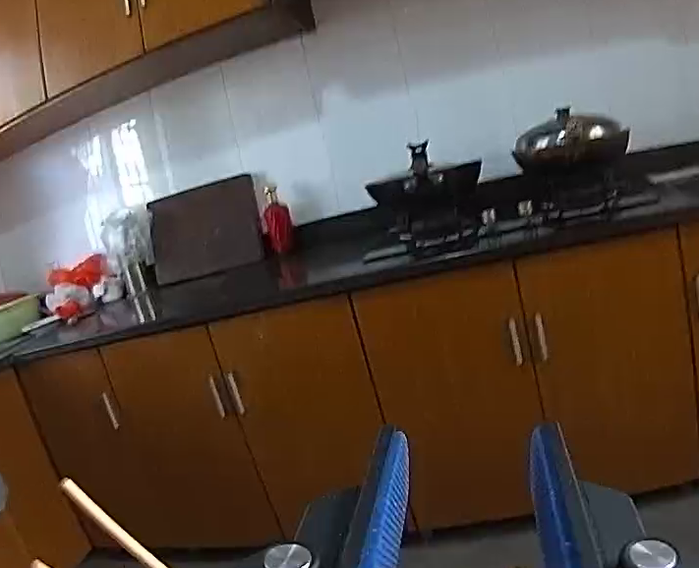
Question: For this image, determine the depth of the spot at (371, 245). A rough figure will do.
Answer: 165 cm.

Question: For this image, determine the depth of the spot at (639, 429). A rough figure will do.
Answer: 131 cm.

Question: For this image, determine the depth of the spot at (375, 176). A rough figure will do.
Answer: 188 cm.

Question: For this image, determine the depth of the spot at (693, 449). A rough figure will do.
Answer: 129 cm.

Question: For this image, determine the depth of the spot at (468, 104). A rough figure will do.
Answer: 177 cm.

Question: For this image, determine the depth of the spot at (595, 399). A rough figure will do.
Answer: 131 cm.

